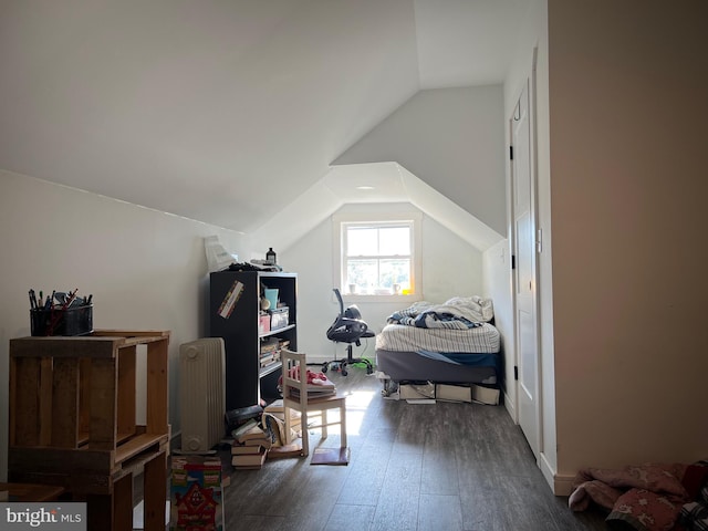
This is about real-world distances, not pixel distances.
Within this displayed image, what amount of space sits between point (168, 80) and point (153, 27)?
12.4 inches

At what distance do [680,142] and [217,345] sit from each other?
282 centimetres

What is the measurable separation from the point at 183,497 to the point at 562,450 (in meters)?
1.70

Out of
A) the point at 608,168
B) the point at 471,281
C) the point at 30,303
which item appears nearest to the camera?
the point at 30,303

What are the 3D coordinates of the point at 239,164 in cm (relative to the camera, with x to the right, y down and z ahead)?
(-76, -67, 321)

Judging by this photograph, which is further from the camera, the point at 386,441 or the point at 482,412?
the point at 482,412

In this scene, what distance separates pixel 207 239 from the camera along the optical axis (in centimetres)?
363

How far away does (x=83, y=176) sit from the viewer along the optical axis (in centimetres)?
221

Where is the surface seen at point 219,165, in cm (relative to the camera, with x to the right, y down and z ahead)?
(-85, -63, 304)

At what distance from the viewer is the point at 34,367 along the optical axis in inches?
60.6

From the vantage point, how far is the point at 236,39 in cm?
212

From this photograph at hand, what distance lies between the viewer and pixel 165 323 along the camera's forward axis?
10.0ft

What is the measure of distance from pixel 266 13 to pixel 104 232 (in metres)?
1.34

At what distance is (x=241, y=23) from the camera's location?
6.75 ft

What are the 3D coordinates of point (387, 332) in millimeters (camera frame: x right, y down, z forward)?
(311, 617, 4445)

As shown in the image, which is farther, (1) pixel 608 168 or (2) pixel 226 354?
(2) pixel 226 354

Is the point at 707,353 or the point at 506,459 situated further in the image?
the point at 506,459

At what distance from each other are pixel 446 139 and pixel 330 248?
269 cm

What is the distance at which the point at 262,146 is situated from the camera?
126 inches

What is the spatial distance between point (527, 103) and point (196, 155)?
1967 mm

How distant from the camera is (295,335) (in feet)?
15.0

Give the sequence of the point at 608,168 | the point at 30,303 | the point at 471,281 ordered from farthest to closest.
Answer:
the point at 471,281
the point at 608,168
the point at 30,303

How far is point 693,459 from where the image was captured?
87.0 inches
